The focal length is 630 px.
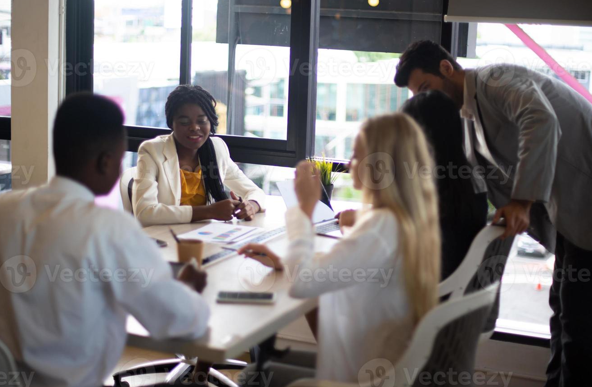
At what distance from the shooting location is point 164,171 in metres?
2.88

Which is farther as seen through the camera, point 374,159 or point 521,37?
point 521,37

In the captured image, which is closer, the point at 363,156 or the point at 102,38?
the point at 363,156

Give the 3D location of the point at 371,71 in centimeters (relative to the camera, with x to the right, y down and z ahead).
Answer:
(41, -67, 345)

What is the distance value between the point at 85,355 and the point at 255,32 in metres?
2.57

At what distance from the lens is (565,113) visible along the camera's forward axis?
7.93ft

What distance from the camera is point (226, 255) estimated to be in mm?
2120

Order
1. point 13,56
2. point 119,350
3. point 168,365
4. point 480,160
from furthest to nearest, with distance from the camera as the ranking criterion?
1. point 13,56
2. point 168,365
3. point 480,160
4. point 119,350

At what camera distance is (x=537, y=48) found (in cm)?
313

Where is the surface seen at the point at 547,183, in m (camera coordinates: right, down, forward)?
(0.87, -0.04, 2.18)

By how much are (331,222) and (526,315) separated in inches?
53.4

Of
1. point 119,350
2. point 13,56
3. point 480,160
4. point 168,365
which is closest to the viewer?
point 119,350

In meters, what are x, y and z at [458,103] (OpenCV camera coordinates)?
(0.66, -0.36, 2.58)

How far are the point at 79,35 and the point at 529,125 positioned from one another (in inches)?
113

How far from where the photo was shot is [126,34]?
390 cm

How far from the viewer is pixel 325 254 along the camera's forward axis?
161 cm

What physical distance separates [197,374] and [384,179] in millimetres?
1584

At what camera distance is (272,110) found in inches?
142

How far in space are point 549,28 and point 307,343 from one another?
201cm

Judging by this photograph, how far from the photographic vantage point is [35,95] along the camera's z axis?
12.6 feet

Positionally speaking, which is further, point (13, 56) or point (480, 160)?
point (13, 56)

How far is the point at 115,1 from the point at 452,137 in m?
2.68

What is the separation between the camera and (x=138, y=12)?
12.6 ft
